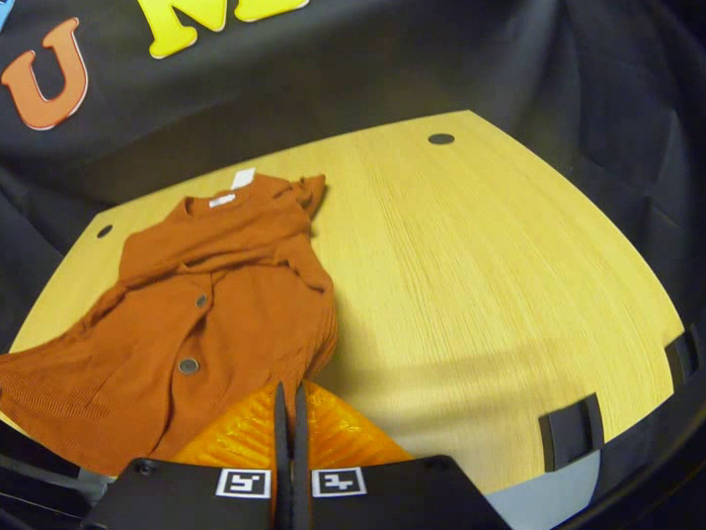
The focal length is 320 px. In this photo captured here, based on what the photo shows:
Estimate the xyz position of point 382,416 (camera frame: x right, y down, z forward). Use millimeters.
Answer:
(32, 151, 250)

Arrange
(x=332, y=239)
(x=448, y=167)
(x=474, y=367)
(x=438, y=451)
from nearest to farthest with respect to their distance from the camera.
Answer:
(x=438, y=451)
(x=474, y=367)
(x=332, y=239)
(x=448, y=167)

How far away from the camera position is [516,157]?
0.505 meters

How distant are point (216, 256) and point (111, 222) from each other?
507mm

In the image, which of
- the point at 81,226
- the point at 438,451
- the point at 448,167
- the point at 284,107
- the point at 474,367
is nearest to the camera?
the point at 438,451

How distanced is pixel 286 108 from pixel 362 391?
0.632 metres

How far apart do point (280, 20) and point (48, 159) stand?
0.749 m

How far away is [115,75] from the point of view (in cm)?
42.8

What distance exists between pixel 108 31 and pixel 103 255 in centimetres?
60.6

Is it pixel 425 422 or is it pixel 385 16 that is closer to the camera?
pixel 425 422

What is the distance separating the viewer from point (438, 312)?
12.56 inches

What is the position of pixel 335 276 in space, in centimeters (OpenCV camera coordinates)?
(-2.1, 1.6, 38.4)

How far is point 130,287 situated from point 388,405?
0.394 meters

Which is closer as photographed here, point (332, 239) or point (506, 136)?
point (332, 239)

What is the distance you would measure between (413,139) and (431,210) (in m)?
0.272

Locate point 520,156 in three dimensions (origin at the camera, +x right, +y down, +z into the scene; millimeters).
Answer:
(329, -218, 507)

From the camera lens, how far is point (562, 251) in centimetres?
33.7

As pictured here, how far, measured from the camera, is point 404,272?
14.47 inches

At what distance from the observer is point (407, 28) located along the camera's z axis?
0.488m

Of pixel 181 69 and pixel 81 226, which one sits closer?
pixel 181 69

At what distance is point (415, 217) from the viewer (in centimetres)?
43.5

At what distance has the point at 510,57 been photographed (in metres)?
0.551

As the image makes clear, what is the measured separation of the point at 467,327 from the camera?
0.299 meters
